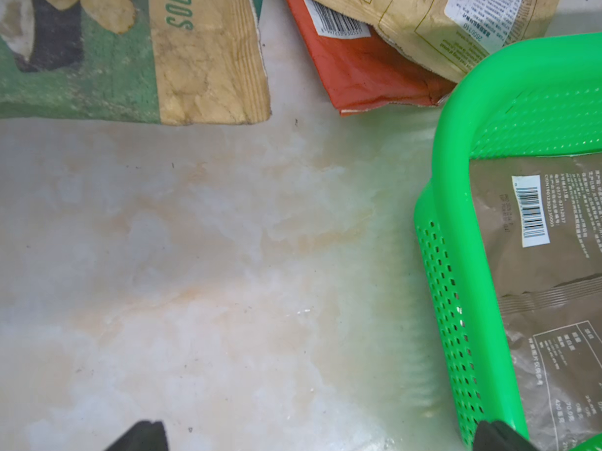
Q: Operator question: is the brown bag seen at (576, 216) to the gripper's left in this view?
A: no
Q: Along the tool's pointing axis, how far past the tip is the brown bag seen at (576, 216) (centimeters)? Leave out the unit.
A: 16.8
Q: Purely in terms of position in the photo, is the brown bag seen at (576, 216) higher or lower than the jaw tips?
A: higher
